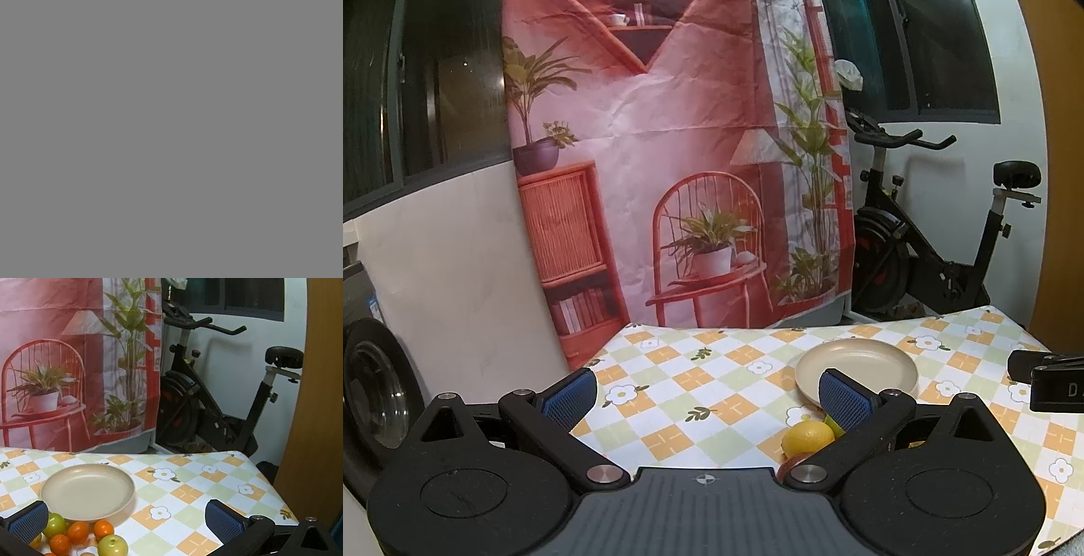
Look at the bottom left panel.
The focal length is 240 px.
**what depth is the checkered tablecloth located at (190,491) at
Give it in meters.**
It's 0.523m away.

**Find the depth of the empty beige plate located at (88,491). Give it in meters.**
I'd say 0.477m.

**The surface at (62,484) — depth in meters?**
Depth: 0.481m.

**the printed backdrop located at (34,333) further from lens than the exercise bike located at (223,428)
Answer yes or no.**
No.

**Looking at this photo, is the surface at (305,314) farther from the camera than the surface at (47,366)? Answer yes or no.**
Yes.

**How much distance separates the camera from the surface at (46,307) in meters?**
Looks like 0.871m.

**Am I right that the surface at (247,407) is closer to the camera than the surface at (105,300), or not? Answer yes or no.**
No.

